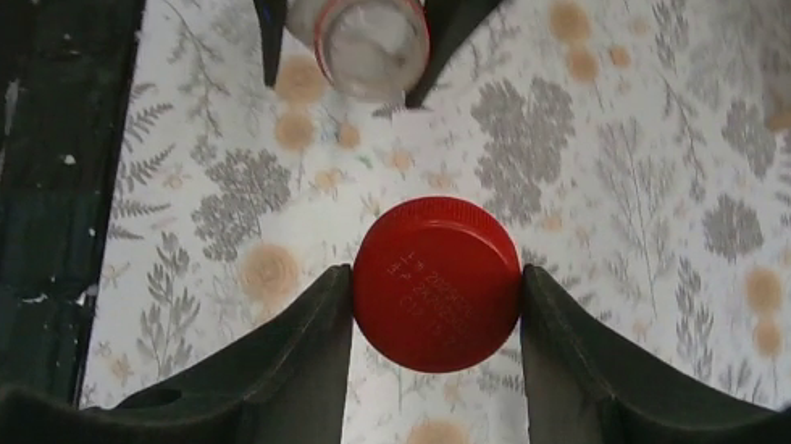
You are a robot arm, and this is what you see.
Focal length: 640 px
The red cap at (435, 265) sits 12 mm from the gripper's fingertips.
